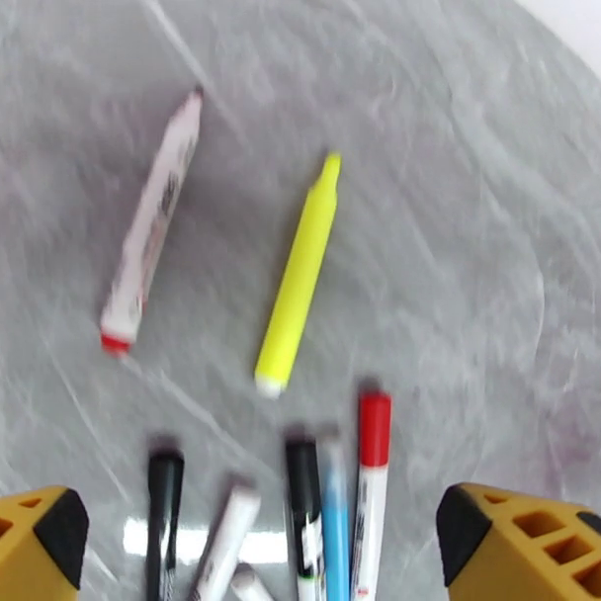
Which of the black cap at pixel (300,452) or the black marker at pixel (166,464) could be slid left, as the camera sees it, without getting any closer to the other?
the black marker
If this shot were printed on clear film and looked at from the front, would the black marker at pixel (166,464) appear on the left or right of the black cap at pixel (300,452)?
left
If someone pokes the right side of the yellow highlighter at pixel (293,303) from the camera's perspective, does it slide farther or closer with respect to the white red-tipped marker at pixel (122,313)?
closer
If x were measured rightward from the left edge, which of the white red-tipped marker at pixel (122,313) and the image centre would have the higher x, the centre or the object?
the centre
